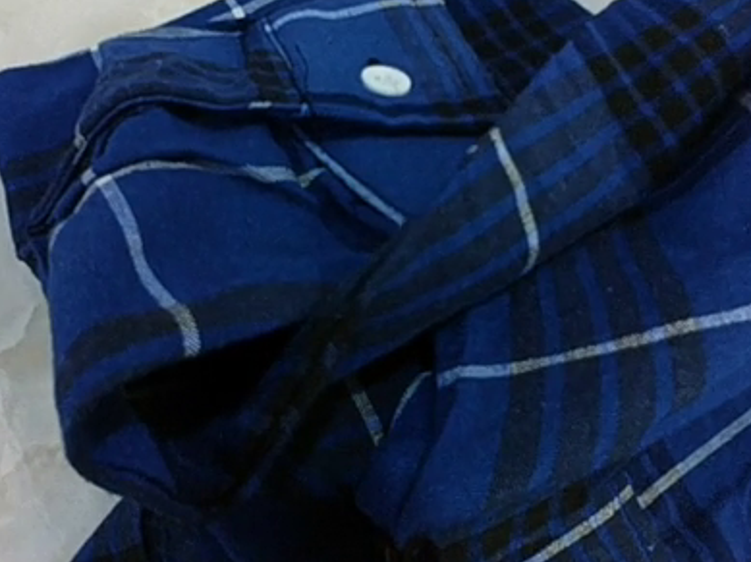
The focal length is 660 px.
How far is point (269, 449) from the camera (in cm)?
10.9
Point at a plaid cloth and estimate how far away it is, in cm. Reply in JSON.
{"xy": [626, 306], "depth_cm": 12.6}
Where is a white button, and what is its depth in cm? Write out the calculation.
Position in the image: (387, 82)
Opposite edges: (361, 80), (410, 80)
Size in the image = 410 - 361 = 49 px
True size ≈ 1.3 cm
Depth = focal length · true size / size in the image = 660 · 1.3 / 49 = 17.5 cm
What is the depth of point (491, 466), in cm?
11.3
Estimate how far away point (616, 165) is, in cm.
13.4
